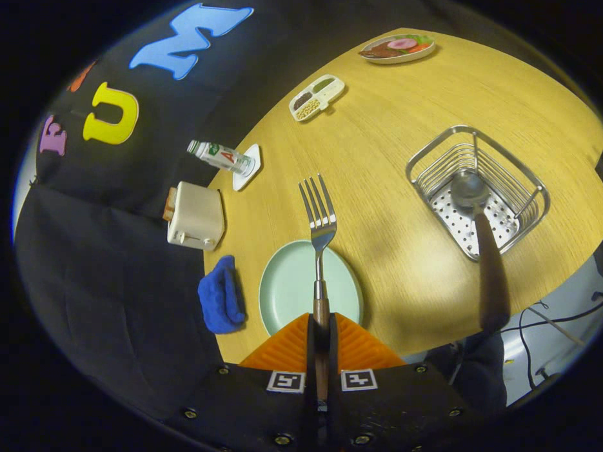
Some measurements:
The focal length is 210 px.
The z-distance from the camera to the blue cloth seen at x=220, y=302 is 39 cm.
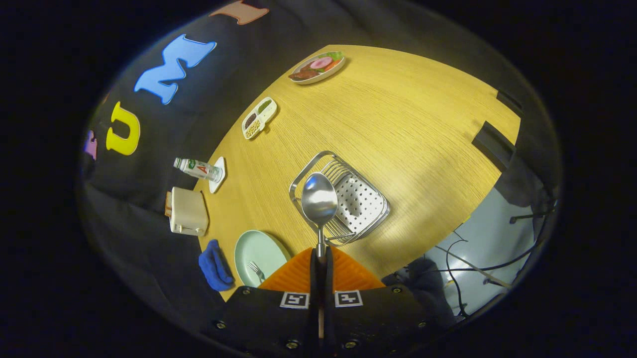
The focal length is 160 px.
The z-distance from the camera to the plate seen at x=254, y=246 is 32 cm.
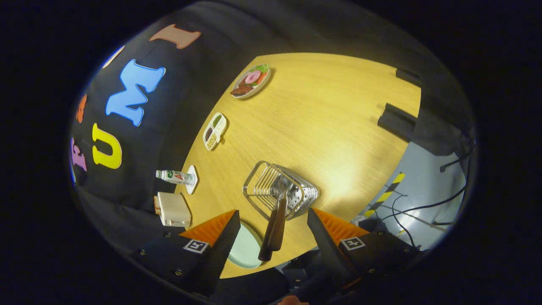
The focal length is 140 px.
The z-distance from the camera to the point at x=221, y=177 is 42 cm.
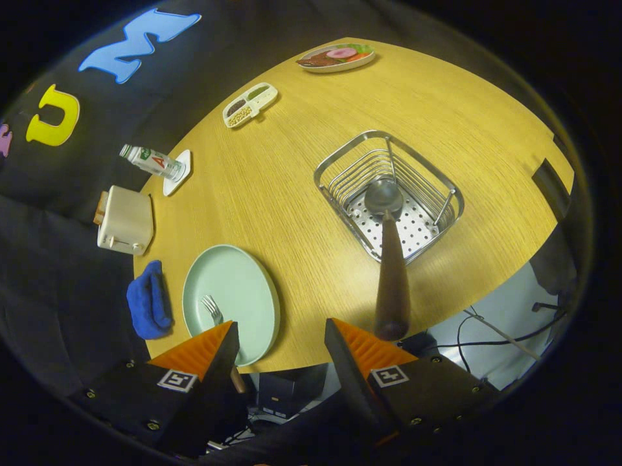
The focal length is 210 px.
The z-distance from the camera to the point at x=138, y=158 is 32 cm.
